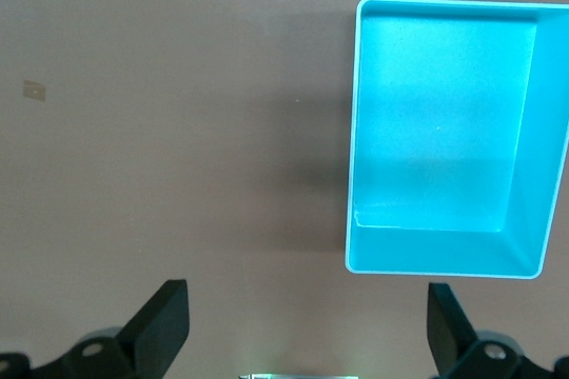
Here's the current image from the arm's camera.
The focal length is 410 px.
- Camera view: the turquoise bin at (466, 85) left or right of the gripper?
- Right
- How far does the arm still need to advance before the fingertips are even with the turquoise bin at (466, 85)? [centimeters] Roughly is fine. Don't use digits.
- Thirty-eight centimetres
